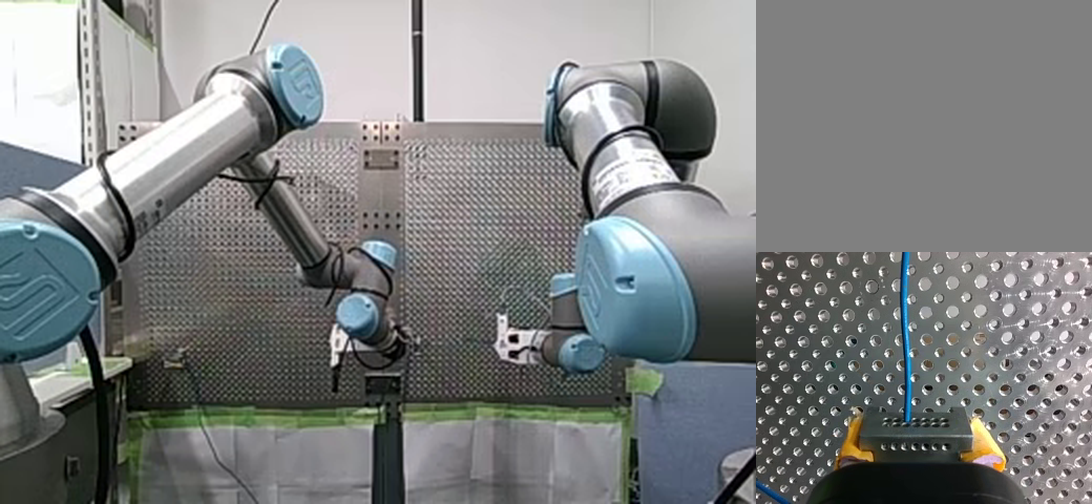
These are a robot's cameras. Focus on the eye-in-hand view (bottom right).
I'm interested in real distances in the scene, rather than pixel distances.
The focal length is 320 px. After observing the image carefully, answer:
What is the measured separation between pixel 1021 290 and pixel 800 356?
0.583 feet

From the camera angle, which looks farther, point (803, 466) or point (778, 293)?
point (803, 466)

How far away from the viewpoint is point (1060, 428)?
0.827 ft

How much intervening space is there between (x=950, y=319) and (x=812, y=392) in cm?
13.2

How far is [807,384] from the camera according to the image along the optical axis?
26.4 cm

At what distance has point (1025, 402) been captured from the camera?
24.9 centimetres

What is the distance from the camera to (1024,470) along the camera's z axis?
26.5 cm

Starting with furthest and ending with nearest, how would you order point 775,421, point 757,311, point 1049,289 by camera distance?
point 775,421, point 757,311, point 1049,289

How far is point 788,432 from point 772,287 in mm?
124

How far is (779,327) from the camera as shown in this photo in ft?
0.829

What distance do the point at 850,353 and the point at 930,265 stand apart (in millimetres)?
91

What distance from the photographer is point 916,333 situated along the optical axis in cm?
24.3

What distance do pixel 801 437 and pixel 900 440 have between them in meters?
0.199

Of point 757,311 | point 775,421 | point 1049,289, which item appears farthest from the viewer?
point 775,421

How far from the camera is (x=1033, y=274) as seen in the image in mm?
224

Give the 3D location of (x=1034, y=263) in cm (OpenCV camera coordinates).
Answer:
(7.5, -7.8, 22.2)

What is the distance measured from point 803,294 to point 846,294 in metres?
0.034

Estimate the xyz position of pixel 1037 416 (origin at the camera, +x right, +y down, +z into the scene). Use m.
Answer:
(0.089, 0.030, 0.253)

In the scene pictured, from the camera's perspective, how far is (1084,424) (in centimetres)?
25.0

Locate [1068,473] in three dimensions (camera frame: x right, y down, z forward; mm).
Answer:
(118, 78, 264)

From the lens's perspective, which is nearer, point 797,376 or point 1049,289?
point 1049,289

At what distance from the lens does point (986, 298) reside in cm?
23.1

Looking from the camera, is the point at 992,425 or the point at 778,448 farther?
the point at 778,448
